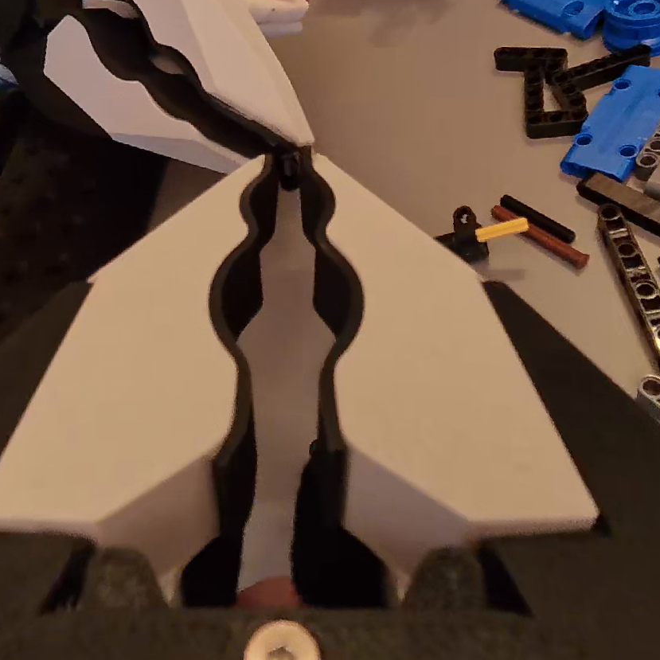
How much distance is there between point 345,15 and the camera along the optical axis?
1.115 feet

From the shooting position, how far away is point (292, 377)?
0.788 feet

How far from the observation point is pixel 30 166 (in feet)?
1.05

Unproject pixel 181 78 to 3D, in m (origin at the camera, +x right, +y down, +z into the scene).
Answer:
(-0.044, -0.075, 0.176)

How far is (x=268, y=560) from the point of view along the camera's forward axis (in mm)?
213

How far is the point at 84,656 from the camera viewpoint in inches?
2.12

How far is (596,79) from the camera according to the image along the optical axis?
0.26 m

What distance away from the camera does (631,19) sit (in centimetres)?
24.7

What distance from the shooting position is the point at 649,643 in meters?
0.06

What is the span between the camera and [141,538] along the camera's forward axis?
0.07 metres
